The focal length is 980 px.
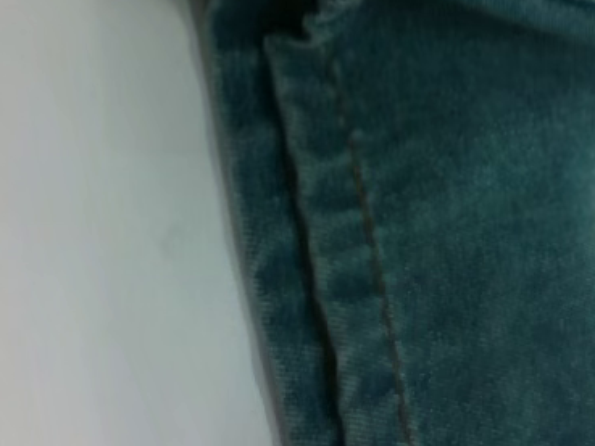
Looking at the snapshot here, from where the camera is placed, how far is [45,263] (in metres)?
0.157

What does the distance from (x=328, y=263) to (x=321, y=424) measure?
0.030 metres

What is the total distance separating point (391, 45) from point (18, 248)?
0.084 m

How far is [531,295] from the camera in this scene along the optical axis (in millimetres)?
215

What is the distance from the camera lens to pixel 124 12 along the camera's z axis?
0.169 meters

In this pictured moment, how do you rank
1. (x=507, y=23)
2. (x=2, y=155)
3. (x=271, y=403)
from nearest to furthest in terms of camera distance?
(x=2, y=155) < (x=271, y=403) < (x=507, y=23)

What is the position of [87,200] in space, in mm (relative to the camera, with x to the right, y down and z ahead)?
(-34, -4, 162)

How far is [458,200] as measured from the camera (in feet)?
0.665

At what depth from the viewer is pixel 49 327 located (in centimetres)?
15.6

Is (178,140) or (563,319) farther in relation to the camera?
(563,319)

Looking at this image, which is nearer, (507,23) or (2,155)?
(2,155)

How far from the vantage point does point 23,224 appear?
0.156m

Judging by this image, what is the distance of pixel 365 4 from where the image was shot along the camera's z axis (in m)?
0.191

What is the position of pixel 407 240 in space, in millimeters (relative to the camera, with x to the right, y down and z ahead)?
(22, 4, 194)

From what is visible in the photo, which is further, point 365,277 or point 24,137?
point 365,277

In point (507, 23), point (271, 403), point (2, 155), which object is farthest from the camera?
point (507, 23)

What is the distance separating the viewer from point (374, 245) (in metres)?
0.190

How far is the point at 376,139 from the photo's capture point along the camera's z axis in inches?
7.52

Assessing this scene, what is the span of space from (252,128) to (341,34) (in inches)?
0.99

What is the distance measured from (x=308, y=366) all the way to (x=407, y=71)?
62 millimetres

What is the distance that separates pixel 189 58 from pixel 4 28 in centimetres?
3.3

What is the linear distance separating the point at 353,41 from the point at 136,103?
4.6 cm

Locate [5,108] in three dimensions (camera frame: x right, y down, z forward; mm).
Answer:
(-46, -18, 155)
